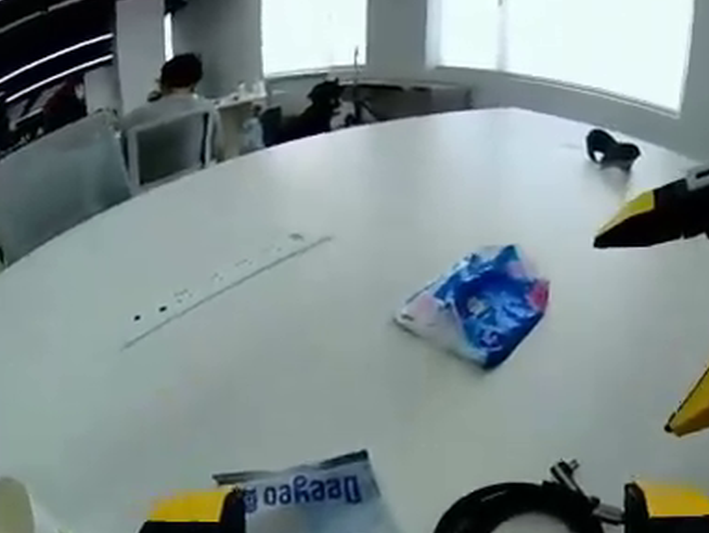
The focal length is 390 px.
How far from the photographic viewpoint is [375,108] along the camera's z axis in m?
2.65

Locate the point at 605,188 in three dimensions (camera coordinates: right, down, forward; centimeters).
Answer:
(49.7, -17.8, 67.0)

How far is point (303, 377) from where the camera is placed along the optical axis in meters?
0.30

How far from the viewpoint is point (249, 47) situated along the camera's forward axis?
3916 millimetres

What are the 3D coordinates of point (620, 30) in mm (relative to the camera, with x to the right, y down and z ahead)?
(1353, -1396, 1515)

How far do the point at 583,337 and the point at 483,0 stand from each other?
261.0 cm

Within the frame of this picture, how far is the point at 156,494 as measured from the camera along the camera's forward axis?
0.694 ft

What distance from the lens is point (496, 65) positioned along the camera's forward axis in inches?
86.68

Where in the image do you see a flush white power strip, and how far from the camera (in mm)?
[225, 281], 440 mm

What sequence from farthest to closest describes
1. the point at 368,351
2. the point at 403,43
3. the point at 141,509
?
1. the point at 403,43
2. the point at 368,351
3. the point at 141,509

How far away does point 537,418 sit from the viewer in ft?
0.78

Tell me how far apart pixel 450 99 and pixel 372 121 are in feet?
2.27

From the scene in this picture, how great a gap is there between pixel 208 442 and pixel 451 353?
8.01 inches

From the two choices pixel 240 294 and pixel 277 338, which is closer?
pixel 277 338

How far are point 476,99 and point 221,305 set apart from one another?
243.3cm

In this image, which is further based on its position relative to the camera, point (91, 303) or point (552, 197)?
point (552, 197)

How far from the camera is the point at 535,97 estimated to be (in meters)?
2.04

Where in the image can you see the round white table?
(348, 333)

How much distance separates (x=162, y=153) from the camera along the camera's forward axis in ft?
5.11

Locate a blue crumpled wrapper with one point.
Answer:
(477, 305)
